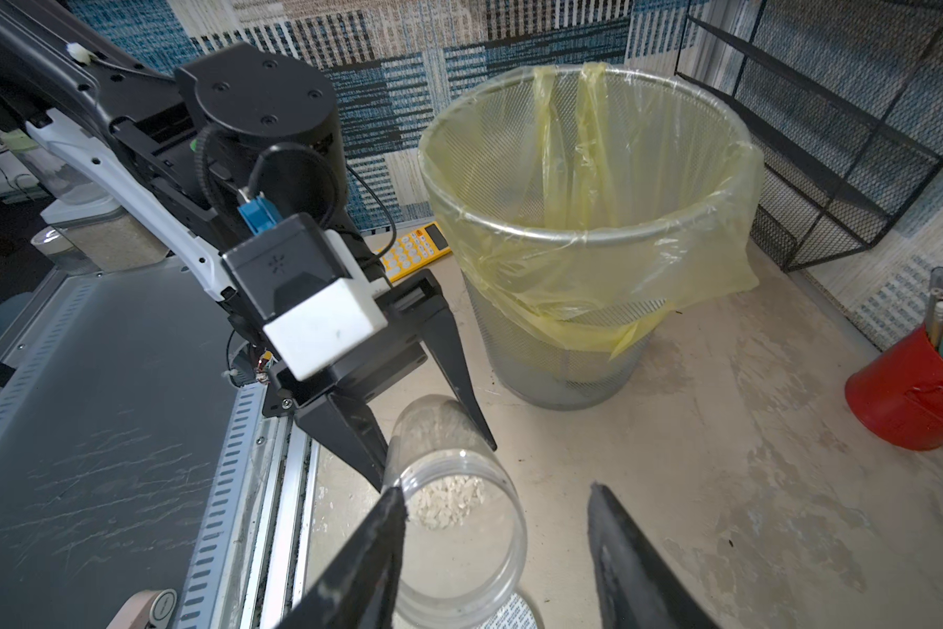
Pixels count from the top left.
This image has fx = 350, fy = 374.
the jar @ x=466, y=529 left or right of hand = Left
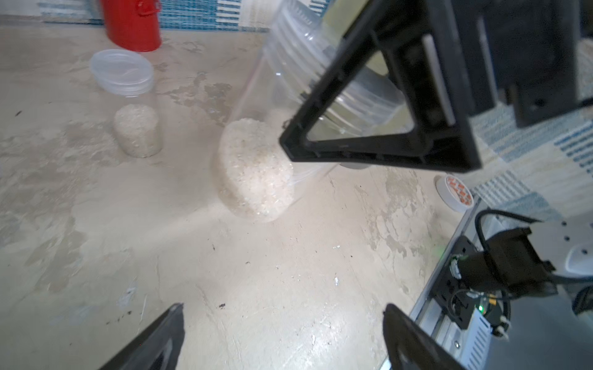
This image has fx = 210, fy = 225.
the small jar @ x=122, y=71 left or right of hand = Left
